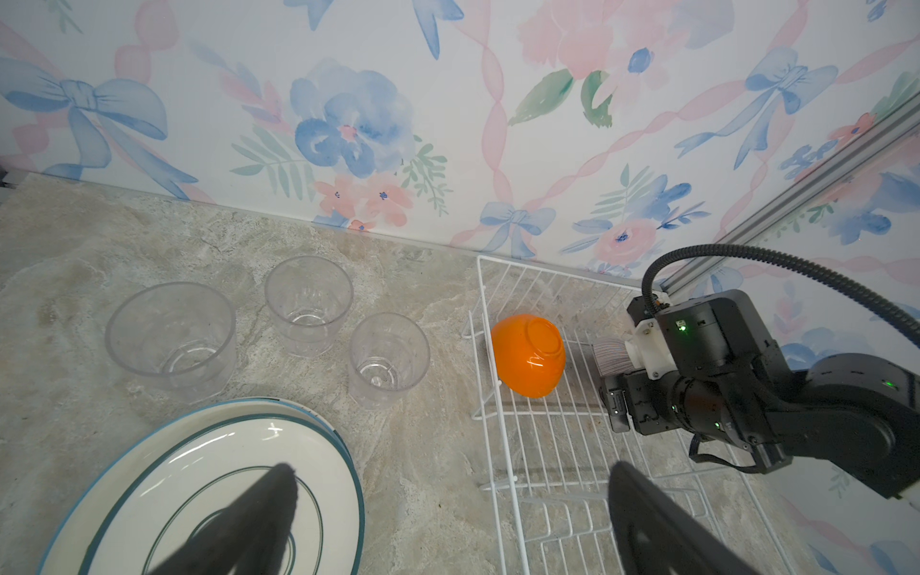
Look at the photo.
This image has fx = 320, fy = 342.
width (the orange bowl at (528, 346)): 9.4 cm
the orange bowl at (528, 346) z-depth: 42.2 cm
